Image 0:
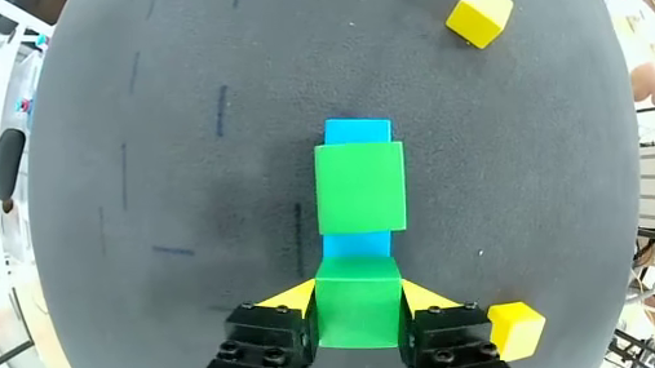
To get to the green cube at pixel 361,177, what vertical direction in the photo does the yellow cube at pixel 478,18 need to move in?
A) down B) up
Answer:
A) down
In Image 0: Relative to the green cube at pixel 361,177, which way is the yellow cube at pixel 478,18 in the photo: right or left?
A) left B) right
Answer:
B) right
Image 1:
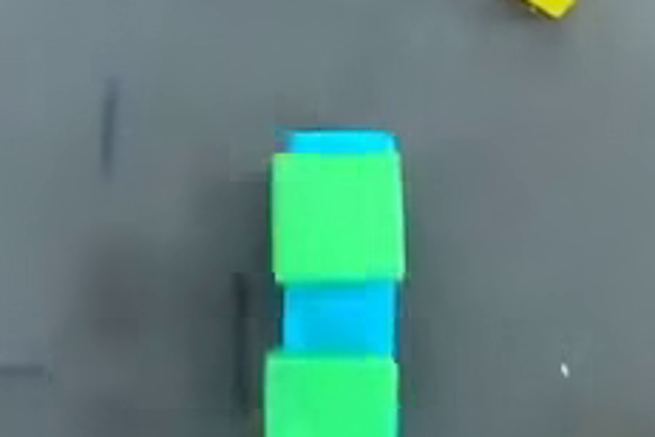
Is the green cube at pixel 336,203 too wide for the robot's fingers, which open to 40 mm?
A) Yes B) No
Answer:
B) No
